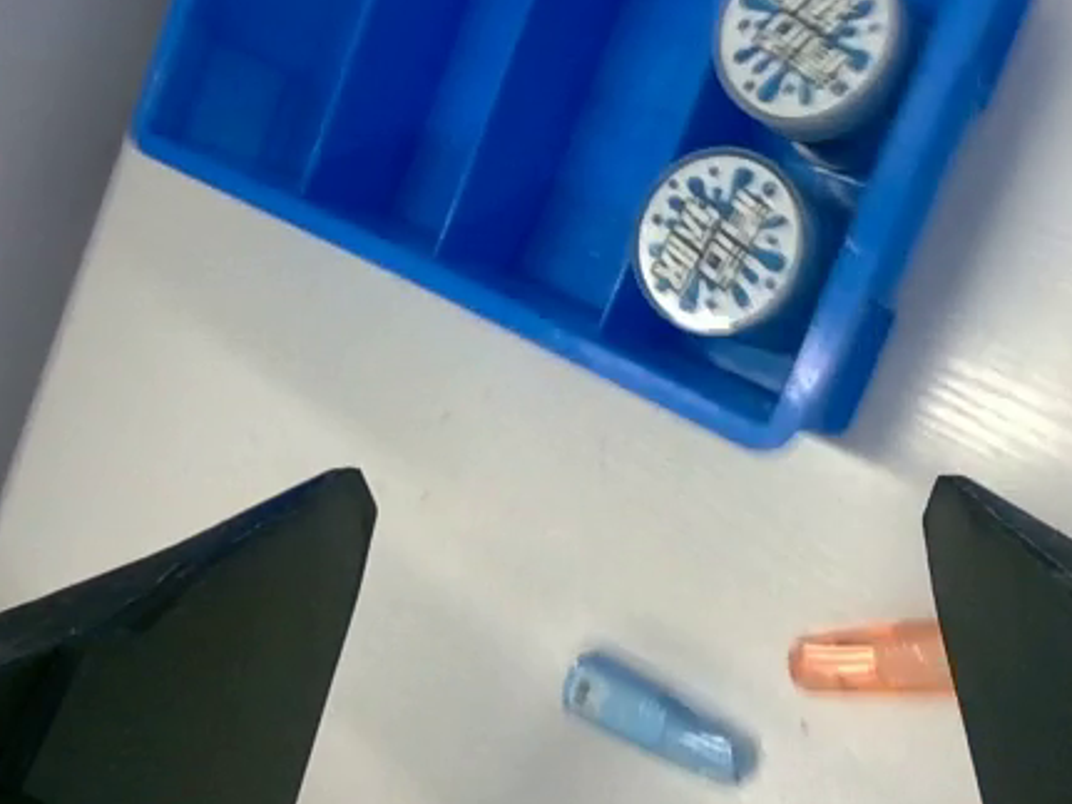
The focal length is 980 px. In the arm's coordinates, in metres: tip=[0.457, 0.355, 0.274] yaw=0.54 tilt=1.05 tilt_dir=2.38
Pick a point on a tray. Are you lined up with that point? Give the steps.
Tray: pixel (436, 48)
Spot straight below the gripper: (944, 495)
Error right in the picture ~ -0.221 m
Error up in the picture ~ 0.206 m
Picture right, in the arm's axes = (cos(yaw), sin(yaw)) = (cos(0.54), sin(0.54)) = (0.858, 0.514)
Picture up, in the arm's axes = (-sin(yaw), cos(yaw)) = (-0.514, 0.858)
Move = error right * picture right + error up * picture up = -0.221 * (0.858, 0.514) + 0.206 * (-0.514, 0.858) = (-0.296, 0.063) m
New position = tip + move = (0.457, 0.355) + (-0.296, 0.063) = (0.161, 0.418) m
Distance to move = sqrt((-0.296)**2 + 0.063**2) = 0.303 m
Lined up (within 0.02 m)? 0.303 >= 0.02, so no
